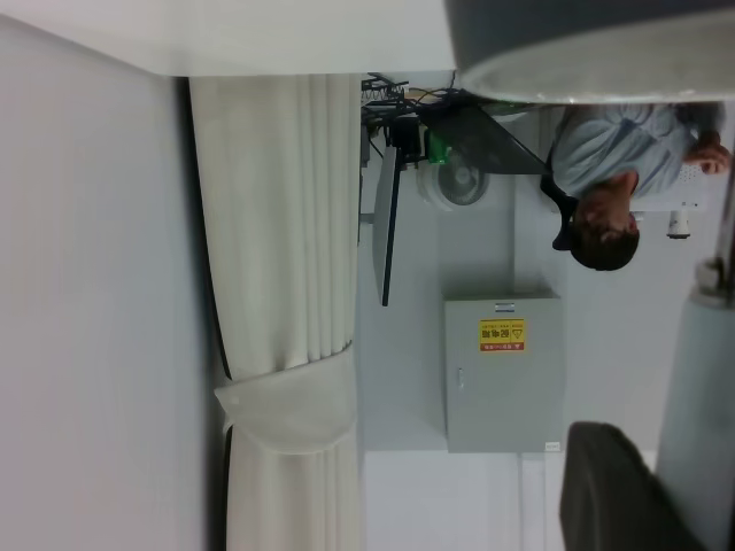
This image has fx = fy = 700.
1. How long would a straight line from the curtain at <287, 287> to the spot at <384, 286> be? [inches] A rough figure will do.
32 inches.
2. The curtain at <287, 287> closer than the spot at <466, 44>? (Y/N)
N.
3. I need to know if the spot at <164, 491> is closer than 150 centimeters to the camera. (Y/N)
Y.
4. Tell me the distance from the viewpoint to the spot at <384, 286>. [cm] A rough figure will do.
156 centimeters.
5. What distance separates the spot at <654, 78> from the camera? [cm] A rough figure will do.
11 centimeters.
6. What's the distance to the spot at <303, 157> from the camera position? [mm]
737 millimeters.
